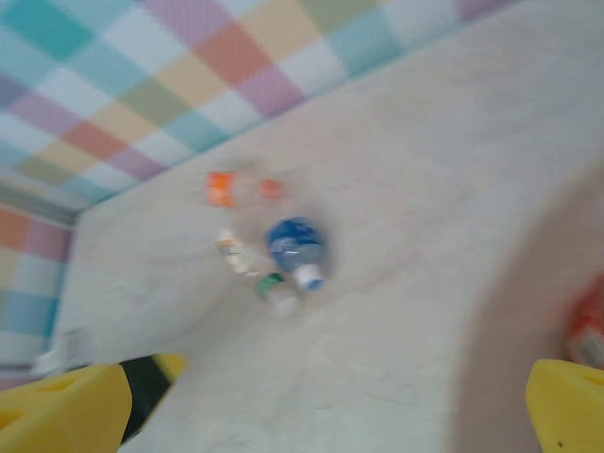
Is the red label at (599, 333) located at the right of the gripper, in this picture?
yes
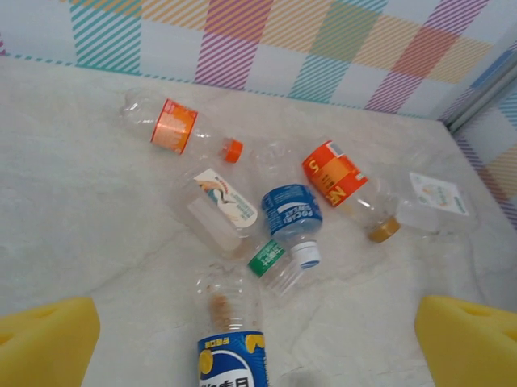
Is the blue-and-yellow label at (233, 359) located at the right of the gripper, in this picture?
no
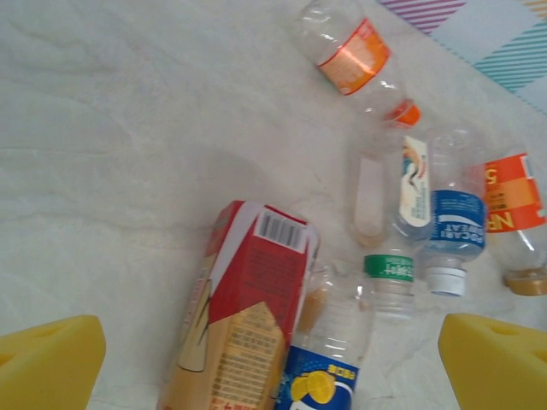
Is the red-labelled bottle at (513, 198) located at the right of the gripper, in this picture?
yes
